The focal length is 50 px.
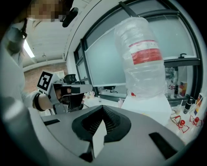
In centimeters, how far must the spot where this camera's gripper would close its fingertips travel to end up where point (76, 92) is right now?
7.1

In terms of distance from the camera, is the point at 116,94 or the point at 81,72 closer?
the point at 116,94

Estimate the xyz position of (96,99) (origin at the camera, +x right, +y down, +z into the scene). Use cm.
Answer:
(-21.8, 55.1, 147.4)

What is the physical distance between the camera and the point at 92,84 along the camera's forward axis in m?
1.648

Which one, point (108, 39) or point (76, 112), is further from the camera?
point (108, 39)

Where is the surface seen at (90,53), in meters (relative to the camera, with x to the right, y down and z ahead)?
(-0.376, -0.851, 1.336)

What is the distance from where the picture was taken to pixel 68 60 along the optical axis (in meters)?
2.143

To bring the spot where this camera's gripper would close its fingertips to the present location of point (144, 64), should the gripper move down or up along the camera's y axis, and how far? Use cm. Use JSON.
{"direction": "up", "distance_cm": 13.0}

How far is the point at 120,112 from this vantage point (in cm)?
7.4

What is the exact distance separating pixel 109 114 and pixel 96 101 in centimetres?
136.2

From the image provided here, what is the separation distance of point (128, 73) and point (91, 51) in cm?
141.6

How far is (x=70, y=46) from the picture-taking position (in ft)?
5.196

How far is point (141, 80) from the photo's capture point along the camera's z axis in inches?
7.89

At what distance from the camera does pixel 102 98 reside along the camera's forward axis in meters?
1.416

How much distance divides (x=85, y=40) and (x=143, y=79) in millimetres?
2072

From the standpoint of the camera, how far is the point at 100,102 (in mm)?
1105

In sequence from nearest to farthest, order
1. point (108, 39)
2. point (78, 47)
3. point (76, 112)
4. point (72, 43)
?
point (76, 112), point (108, 39), point (72, 43), point (78, 47)

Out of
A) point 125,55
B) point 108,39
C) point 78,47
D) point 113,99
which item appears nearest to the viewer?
point 125,55

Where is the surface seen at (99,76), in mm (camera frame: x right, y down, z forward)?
(-103, -151, 1338)

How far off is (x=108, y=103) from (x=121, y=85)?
528 mm

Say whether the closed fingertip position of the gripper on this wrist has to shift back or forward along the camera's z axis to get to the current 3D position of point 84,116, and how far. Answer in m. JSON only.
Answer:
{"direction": "back", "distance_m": 0.044}

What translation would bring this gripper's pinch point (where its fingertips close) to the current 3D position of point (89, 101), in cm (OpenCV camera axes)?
(-41.6, 56.2, 134.3)

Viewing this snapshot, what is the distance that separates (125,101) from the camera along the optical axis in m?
0.307

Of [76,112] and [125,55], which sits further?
[125,55]

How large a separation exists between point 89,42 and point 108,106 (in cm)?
183.3

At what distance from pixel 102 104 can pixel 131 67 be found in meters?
1.111

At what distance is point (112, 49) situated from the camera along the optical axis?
0.871 m
